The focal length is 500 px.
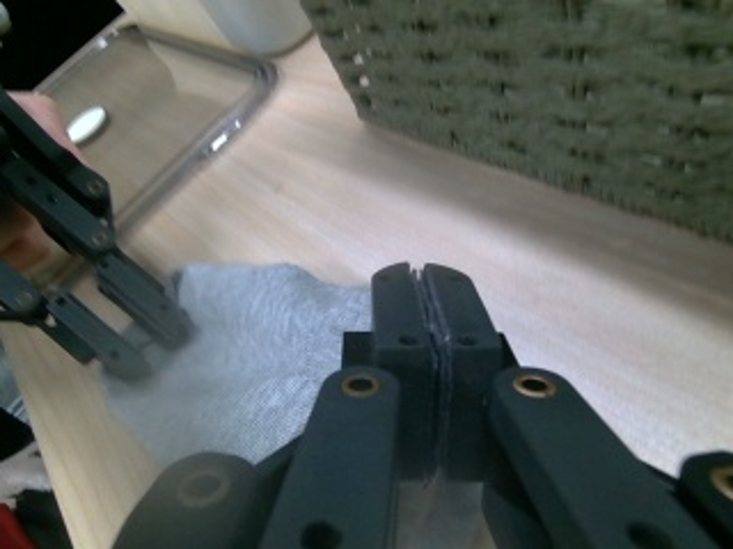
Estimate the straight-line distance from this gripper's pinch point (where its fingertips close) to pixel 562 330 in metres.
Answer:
0.056

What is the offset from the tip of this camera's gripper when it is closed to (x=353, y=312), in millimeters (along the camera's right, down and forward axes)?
(-14, 7, 58)

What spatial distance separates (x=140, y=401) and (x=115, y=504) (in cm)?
3.8

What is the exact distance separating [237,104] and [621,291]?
0.789 ft

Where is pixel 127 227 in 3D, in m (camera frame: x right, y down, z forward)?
(-0.131, -0.026, 0.272)

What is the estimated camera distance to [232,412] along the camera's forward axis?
0.150 meters

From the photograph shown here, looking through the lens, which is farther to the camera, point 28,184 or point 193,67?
point 193,67

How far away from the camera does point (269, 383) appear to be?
0.155 meters

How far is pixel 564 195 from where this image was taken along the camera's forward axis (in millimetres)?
167

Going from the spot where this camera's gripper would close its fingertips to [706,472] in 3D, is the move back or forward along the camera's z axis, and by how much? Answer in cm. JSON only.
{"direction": "back", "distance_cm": 5.9}

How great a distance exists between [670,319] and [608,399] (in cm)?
2.8

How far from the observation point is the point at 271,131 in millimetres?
267

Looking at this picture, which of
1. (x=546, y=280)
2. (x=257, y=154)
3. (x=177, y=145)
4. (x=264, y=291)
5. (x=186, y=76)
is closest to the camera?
(x=546, y=280)

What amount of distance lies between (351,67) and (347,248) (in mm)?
76

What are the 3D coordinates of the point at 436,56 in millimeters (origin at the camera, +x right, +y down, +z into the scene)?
(23, -72, 163)

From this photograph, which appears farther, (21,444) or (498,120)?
(21,444)

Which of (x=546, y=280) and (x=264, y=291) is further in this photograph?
(x=264, y=291)

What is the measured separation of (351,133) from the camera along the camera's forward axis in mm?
236

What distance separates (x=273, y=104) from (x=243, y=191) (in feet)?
0.217

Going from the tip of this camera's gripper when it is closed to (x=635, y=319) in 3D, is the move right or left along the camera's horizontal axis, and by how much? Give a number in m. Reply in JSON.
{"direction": "right", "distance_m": 0.064}

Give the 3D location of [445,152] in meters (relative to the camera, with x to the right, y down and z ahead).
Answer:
(0.032, -0.050, 0.202)

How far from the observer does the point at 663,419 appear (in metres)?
0.120

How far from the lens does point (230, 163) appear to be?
267mm

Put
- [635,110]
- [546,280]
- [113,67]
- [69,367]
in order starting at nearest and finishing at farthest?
1. [635,110]
2. [546,280]
3. [69,367]
4. [113,67]

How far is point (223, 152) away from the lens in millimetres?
277

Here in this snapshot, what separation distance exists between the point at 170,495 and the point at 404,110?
0.587 feet

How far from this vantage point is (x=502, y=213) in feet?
0.570
